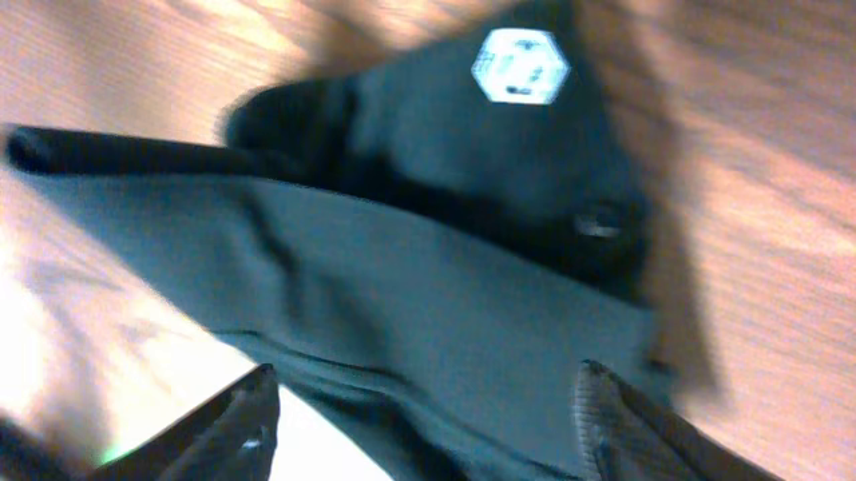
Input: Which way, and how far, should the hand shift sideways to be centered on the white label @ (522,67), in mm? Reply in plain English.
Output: Centering the tool tip on the white label @ (522,67) calls for a sideways translation of 35 mm right.
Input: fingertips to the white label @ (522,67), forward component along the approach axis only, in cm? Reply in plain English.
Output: Along where the gripper points, the separation between its tips and the white label @ (522,67) is 9.9 cm.
